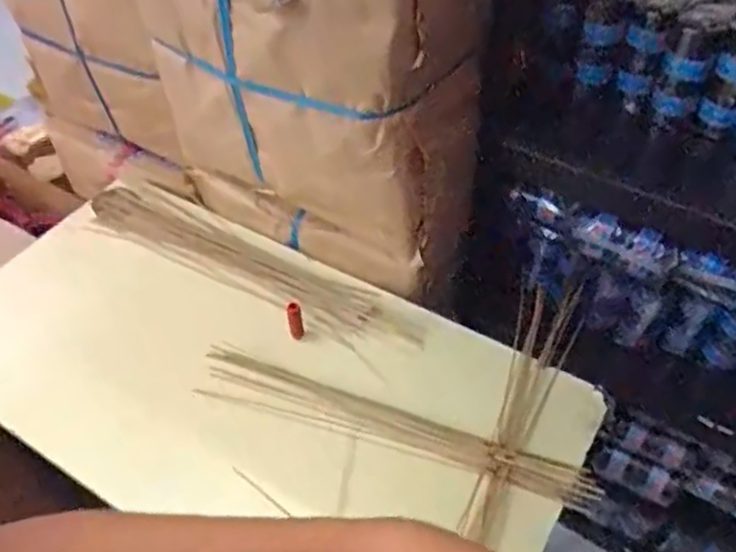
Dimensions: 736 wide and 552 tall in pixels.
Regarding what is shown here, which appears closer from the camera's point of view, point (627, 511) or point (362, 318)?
point (362, 318)

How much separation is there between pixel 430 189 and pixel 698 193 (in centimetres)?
34.1

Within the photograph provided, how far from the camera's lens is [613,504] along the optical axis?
3.926 ft

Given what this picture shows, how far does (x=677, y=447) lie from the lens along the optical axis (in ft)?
3.375

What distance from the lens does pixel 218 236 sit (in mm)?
987

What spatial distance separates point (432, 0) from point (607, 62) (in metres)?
0.304

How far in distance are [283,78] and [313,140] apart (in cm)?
7.3

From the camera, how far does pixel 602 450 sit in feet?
3.573

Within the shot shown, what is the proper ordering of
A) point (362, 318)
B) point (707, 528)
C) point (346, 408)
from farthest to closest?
point (707, 528) → point (362, 318) → point (346, 408)

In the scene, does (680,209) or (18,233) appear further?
(18,233)

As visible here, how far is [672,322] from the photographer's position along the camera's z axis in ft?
3.135

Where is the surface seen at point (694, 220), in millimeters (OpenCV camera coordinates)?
(407, -69, 834)

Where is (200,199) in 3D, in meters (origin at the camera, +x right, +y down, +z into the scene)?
(-0.258, -0.117, 1.034)

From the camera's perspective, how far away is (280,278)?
3.015ft

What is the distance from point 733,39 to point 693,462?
2.091 feet

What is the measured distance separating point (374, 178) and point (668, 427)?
622 mm

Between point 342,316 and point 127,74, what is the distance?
49.0cm

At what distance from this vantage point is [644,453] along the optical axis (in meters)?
1.061

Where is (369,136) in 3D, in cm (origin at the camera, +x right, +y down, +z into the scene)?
(0.1, -14.7, 70.3)

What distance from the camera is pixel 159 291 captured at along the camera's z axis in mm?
992

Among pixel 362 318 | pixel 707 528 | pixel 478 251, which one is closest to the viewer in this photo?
pixel 362 318

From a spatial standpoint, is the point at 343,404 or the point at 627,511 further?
the point at 627,511

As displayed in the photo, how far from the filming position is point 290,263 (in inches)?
36.79
